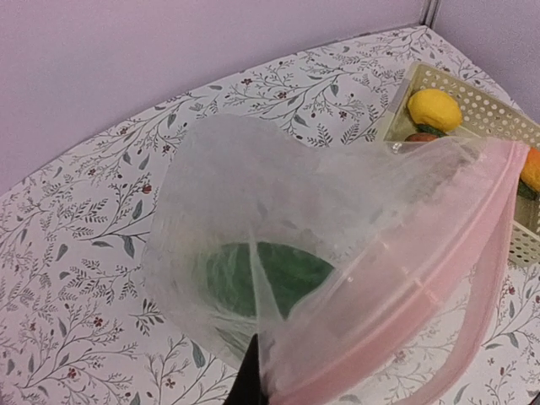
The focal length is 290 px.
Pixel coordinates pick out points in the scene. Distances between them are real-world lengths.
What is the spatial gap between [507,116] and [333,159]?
29.7cm

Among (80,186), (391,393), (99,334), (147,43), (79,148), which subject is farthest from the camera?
(79,148)

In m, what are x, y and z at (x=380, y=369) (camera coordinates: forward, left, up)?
(0.263, -0.126, -0.188)

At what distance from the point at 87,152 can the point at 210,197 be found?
0.28 metres

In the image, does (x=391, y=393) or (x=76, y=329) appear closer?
(x=391, y=393)

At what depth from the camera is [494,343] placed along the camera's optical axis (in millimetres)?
250

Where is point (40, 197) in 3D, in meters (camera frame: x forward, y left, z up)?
(0.416, 0.418, 0.003)

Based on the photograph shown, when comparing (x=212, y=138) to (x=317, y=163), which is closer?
(x=317, y=163)

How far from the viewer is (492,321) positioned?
0.26 meters

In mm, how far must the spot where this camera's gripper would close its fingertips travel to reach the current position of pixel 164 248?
281

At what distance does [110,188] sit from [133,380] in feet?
0.93

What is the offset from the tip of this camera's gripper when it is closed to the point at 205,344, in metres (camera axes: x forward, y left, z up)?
(0.199, 0.070, -0.114)

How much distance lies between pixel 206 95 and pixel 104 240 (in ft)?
0.96

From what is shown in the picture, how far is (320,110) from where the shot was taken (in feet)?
1.43

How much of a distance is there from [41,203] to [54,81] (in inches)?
8.51

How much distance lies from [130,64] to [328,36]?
0.40 meters

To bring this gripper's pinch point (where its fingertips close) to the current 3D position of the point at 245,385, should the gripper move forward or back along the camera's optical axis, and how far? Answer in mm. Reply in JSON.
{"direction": "back", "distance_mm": 31}

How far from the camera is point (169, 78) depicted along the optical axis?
1.521ft

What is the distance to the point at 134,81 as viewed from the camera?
434 mm

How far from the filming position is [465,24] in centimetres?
48.9

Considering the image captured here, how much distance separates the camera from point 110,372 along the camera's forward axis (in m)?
0.28

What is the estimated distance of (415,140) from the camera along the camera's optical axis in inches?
14.74

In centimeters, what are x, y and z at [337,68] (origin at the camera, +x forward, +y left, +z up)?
(48.4, -13.0, 23.9)

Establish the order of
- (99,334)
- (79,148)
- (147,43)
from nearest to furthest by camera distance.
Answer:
(99,334) → (147,43) → (79,148)

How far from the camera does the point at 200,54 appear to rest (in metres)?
0.45

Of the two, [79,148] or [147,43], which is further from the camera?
[79,148]

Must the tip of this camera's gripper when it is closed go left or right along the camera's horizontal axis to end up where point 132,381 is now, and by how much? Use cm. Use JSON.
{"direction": "left", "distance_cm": 16.3}
